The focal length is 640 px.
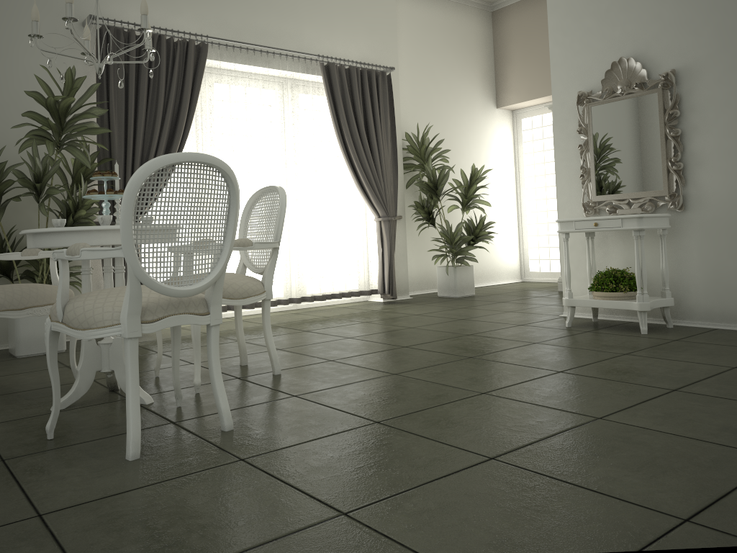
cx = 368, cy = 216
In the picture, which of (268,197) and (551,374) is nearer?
(551,374)

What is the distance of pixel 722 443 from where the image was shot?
2.08 m

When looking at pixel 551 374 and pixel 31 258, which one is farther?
pixel 31 258

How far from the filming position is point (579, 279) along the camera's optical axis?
5.23 meters

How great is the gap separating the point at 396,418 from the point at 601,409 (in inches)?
32.2

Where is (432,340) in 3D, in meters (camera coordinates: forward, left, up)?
(4.40, -0.45, -0.86)

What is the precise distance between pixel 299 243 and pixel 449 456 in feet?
14.8

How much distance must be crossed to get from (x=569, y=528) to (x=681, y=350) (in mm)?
2492

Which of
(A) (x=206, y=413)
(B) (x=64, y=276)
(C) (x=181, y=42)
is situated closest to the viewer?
(B) (x=64, y=276)

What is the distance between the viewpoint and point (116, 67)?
533 cm

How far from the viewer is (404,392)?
2.95m

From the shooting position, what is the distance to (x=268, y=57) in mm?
6480

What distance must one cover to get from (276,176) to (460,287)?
250 cm

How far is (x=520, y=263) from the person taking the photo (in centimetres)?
923

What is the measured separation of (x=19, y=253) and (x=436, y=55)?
6131mm

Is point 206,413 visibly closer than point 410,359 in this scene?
Yes

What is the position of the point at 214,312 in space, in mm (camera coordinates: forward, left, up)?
(2483, 600, -374)

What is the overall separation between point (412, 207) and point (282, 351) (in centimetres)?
369

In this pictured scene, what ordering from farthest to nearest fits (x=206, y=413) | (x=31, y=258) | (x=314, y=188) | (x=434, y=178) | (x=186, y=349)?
(x=434, y=178) → (x=314, y=188) → (x=186, y=349) → (x=31, y=258) → (x=206, y=413)

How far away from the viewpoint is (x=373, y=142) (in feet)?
22.7

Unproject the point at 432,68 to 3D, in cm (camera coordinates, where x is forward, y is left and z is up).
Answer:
(836, -85, 195)

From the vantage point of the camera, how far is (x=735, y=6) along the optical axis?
426 cm

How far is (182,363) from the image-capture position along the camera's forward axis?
3.93m
